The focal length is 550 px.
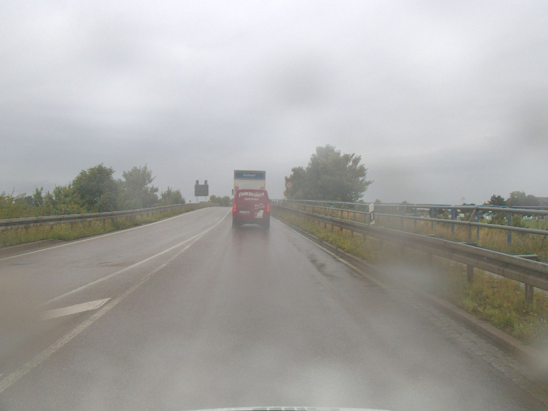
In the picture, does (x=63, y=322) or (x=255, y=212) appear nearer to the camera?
(x=63, y=322)

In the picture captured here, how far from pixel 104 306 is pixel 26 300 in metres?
1.28

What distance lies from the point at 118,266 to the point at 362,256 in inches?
232

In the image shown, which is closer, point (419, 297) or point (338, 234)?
point (419, 297)

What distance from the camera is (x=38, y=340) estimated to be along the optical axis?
610 cm

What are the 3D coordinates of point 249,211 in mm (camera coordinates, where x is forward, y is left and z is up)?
(26051, 1175, -260)

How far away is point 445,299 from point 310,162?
57.3 m

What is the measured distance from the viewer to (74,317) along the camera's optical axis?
23.3 ft

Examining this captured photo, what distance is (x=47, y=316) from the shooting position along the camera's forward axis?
23.6 feet

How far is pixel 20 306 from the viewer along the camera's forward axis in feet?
26.4

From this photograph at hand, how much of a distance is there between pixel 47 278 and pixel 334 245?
9.30 m

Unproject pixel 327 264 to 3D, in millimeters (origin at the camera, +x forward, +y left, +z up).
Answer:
(13464, -1296, -1366)

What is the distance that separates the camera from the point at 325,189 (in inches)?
2506

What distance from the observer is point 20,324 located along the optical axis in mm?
6752

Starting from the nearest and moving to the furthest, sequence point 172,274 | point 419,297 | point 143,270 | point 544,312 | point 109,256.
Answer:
point 544,312
point 419,297
point 172,274
point 143,270
point 109,256

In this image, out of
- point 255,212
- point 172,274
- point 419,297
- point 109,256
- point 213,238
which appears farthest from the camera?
point 255,212

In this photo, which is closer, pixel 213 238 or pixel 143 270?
pixel 143 270

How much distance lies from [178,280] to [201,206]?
65.9m

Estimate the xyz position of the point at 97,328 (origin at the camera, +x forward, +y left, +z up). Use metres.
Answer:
(6.53, 2.09, -1.39)

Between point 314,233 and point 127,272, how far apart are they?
1261 centimetres

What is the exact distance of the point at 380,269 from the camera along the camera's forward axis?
38.7ft

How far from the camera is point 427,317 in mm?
7284

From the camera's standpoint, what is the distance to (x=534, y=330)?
19.2 feet
